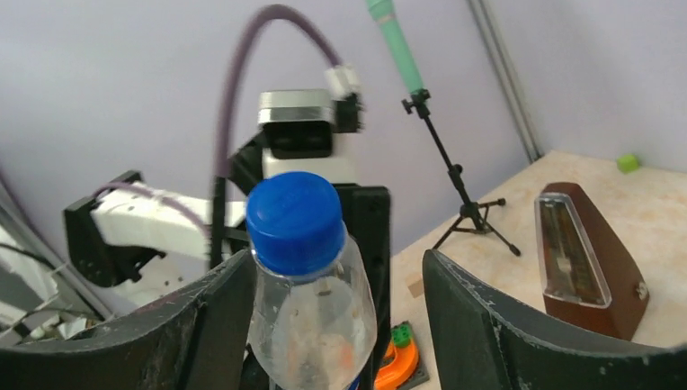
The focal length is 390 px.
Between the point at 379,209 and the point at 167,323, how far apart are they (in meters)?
0.161

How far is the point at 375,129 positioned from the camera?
863mm

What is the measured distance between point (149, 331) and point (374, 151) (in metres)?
0.818

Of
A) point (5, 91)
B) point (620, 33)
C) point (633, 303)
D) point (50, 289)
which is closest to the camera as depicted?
point (633, 303)

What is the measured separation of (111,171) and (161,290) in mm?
384

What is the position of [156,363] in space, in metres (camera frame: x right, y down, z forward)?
(-0.033, 0.030, 0.069)

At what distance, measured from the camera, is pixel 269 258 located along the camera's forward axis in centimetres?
12.0

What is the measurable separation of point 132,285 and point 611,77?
81.5 centimetres

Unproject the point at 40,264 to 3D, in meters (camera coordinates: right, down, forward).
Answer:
(-0.590, 0.135, 0.757)

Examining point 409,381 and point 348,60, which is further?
point 348,60

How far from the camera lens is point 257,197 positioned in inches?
4.83

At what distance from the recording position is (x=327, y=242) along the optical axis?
0.392ft

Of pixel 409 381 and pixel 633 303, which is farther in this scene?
pixel 409 381

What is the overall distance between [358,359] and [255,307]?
0.158 feet

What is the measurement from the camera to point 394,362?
0.576 meters

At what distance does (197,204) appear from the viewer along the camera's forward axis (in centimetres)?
42.1

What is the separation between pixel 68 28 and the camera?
2.283ft

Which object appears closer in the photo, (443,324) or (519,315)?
(519,315)

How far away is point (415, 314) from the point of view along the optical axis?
67.6 cm

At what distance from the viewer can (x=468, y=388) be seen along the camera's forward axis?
0.095 m

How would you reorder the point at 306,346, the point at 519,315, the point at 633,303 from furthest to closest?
the point at 633,303 → the point at 306,346 → the point at 519,315

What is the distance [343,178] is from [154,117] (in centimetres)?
64.5

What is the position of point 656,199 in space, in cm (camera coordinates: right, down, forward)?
(51.0, 0.7, 61.5)
